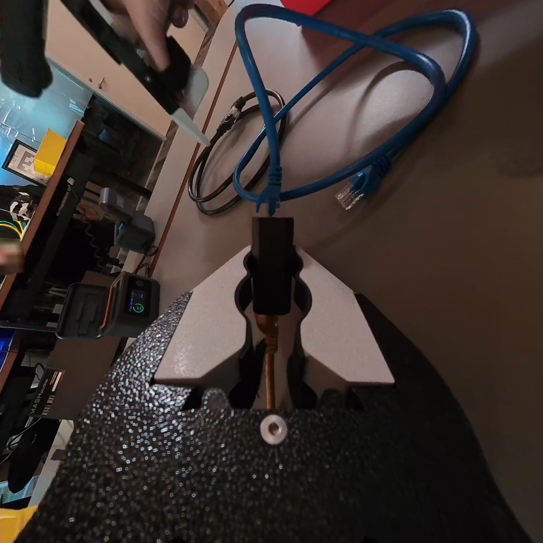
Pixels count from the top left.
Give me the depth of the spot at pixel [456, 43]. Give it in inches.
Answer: 5.6 in
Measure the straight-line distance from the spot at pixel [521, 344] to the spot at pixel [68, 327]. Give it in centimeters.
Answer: 39.0 cm
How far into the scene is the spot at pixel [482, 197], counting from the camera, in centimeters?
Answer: 11.0 cm
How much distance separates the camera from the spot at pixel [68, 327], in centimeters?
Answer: 27.4 cm
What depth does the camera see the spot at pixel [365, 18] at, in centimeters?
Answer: 20.7 cm
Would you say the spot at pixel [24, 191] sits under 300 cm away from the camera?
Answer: yes
